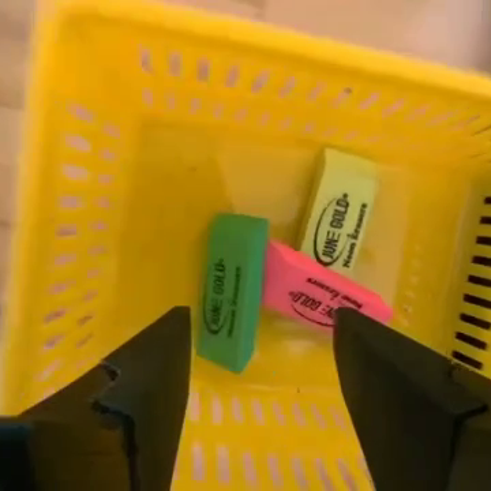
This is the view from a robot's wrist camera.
How far does the pink eraser seen at (314, 299) lie from the point of view of this shot? Reply in plain English.
Answer:
5.6 in, roughly.
What is the real-world size of the green eraser seen at (229, 289) at its longest? Reply in plain English.
Answer:
1.9 in, roughly.
Between the yellow eraser seen at (337, 216) and the pink eraser seen at (314, 299), what's the distance? Reply in plain English.
Answer:
Roughly 1.2 in in a straight line.
